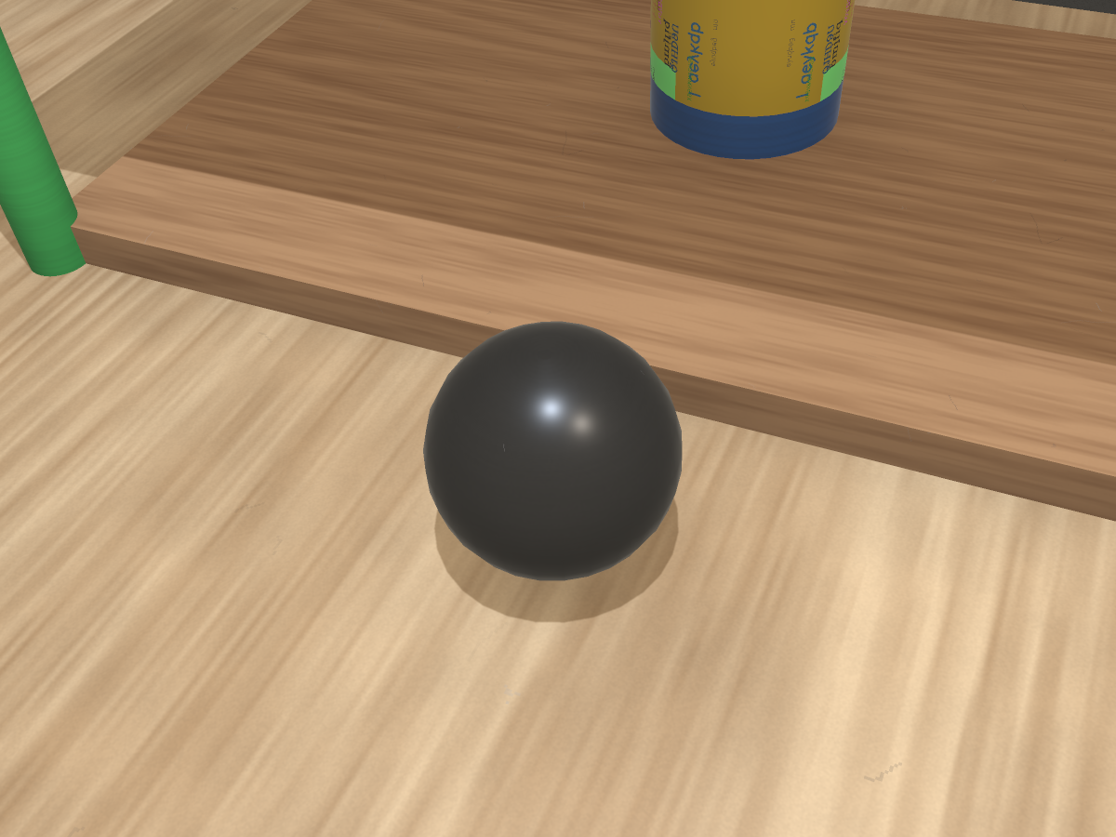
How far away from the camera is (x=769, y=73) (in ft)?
1.093

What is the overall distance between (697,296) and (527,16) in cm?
17.8

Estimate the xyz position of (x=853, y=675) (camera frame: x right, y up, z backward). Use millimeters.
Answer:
(62, -54, -239)

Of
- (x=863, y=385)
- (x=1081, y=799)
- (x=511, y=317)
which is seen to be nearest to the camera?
(x=1081, y=799)

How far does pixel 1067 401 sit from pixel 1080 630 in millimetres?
58

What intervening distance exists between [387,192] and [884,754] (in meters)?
0.220

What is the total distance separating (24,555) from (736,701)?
172 mm

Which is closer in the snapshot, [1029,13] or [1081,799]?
[1081,799]

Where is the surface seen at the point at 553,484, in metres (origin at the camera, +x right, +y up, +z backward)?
(-0.001, -0.013, -0.222)

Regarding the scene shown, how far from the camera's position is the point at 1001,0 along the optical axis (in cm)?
45.1

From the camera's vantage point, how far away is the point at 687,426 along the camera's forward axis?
0.961ft

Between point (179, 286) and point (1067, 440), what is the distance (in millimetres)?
251

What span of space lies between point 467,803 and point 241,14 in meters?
0.370

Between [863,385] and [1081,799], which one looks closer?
[1081,799]

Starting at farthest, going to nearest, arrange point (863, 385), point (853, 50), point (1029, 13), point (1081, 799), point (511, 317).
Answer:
1. point (1029, 13)
2. point (853, 50)
3. point (511, 317)
4. point (863, 385)
5. point (1081, 799)

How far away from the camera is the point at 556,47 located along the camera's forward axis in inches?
16.21

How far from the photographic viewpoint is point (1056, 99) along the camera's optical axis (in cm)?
37.0

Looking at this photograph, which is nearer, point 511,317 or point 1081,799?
point 1081,799

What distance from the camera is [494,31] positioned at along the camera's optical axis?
423mm

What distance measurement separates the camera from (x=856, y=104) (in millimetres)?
374

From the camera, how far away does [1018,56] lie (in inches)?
15.39

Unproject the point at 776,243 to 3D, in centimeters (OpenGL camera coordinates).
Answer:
(6.2, 5.0, -32.3)

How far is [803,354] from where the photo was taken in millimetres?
289
